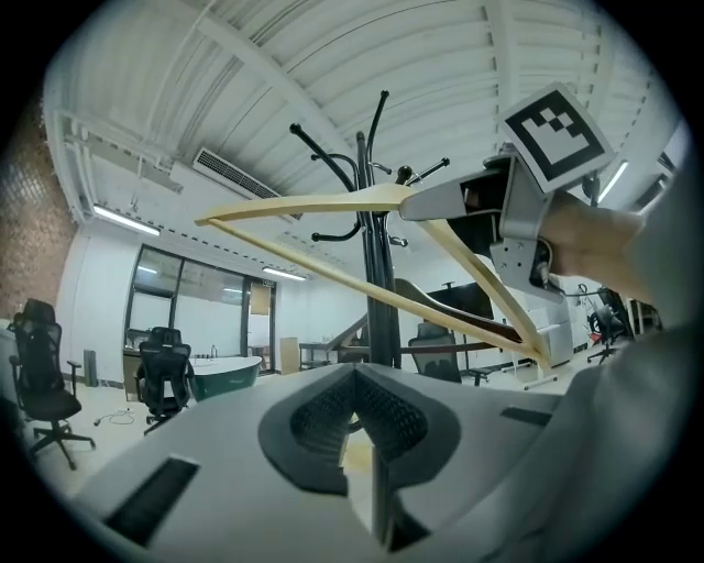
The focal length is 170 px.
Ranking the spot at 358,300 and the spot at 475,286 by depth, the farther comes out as the spot at 358,300.
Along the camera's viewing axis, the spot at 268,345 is 646 centimeters out.
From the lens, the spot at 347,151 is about 218 centimeters away.
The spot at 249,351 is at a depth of 564 centimeters.
